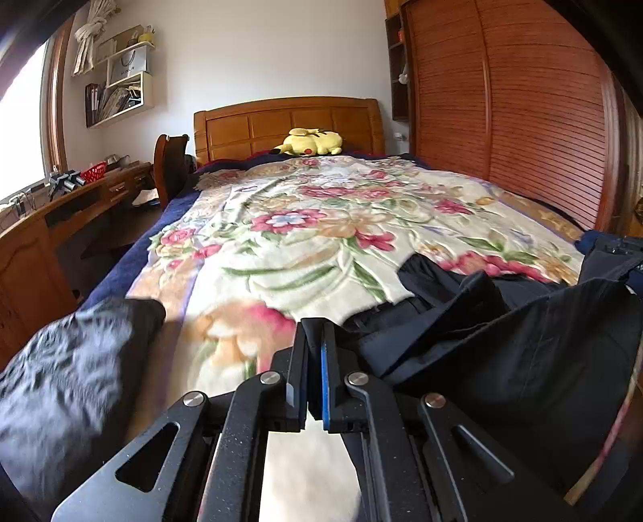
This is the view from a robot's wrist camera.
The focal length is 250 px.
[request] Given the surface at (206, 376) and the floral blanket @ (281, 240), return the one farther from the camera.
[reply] the floral blanket @ (281, 240)
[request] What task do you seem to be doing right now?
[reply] I seem to be handling a dark piece of clothing or fabric, perhaps to fold or tidy it.
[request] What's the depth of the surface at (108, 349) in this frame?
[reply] 7.9 inches
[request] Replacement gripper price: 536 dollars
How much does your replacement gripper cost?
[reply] The replacement gripper costs 536 dollars.
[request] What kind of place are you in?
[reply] A bedroom
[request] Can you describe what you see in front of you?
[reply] I see my black gripper over a bed with a floral cover, with dark fabric on the right, a yellow plush toy near the wooden headboard, a desk on the left and a large wooden wardrobe on the right.
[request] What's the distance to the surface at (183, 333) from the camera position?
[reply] 11.8 inches
